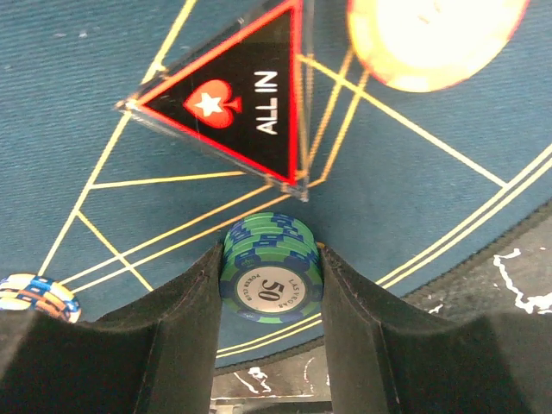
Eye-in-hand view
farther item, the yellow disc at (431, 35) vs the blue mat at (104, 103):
the blue mat
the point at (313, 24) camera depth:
0.096 m
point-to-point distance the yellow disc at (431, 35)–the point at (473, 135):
0.050 m
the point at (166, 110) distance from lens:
0.106 m
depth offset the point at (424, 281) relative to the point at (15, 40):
0.057 m
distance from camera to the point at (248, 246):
0.123 m
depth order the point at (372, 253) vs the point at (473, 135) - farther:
the point at (372, 253)
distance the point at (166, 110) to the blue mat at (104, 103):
0.024 m
